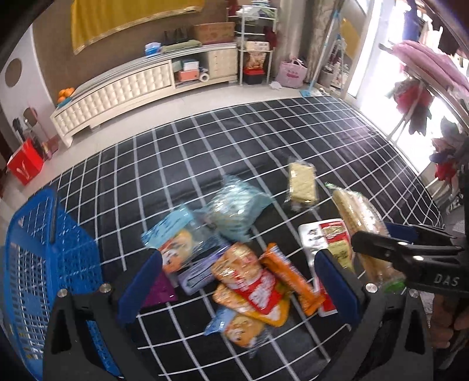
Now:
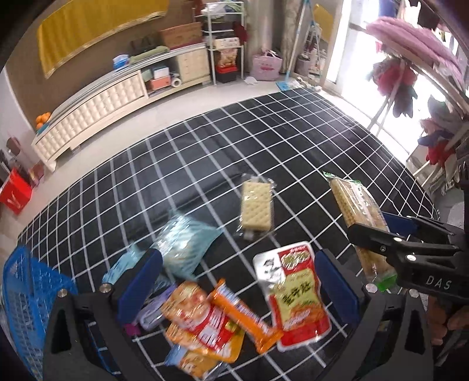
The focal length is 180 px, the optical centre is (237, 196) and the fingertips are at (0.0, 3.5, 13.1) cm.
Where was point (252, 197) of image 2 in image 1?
[298, 175]
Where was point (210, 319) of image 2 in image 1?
[262, 279]
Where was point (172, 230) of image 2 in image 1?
[231, 191]
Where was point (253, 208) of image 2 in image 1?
[300, 184]
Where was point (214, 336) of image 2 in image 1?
[266, 296]
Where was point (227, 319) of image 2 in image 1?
[278, 280]
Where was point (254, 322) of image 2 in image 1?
[304, 284]
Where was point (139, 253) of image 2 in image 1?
[191, 212]
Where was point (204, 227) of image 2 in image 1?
[260, 193]
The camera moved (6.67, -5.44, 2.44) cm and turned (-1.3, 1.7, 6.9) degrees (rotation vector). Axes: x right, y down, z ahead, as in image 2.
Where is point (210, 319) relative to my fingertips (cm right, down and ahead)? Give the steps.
In image 1: (262, 279)
Lens distortion: too large to triangulate
Depth by eye ≈ 17.3 cm
Right of the camera ≈ -3.2 cm
Down from the camera ≈ 14.4 cm
From the fingertips = (right, down, depth) - fingertips = (-3.2, 14.4, 17.3) - (0.0, 3.5, 13.1) = (-3.2, 10.9, 4.2) cm
If I closed now, would that point be between the fingertips? no
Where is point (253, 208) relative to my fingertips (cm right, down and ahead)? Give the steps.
In image 1: (300, 184)
Lens distortion: too large to triangulate
Depth by eye ≈ 25.2 cm
Right of the camera = (x - centre x) · depth / focal length = (253 - 237) · 25.2 / 180 = 2.2 cm
Down from the camera = (y - centre y) · depth / focal length = (208 - 196) · 25.2 / 180 = 1.7 cm
From the fingertips = (right, down, depth) - fingertips = (2.2, 1.7, 25.2) - (0.0, 3.5, 13.1) = (2.2, -1.8, 12.1) cm
If I closed now, would that point be between the fingertips? no
